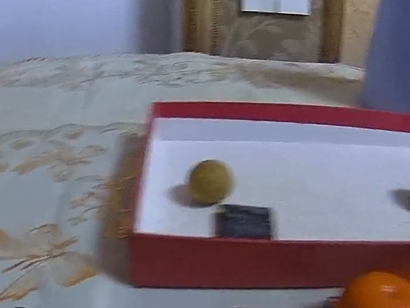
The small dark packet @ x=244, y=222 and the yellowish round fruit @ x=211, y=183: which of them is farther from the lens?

It would be the yellowish round fruit.

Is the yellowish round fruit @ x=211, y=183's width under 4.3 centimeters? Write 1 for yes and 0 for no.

1

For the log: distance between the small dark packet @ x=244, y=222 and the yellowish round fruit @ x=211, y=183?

I'd say 6.5 centimeters.

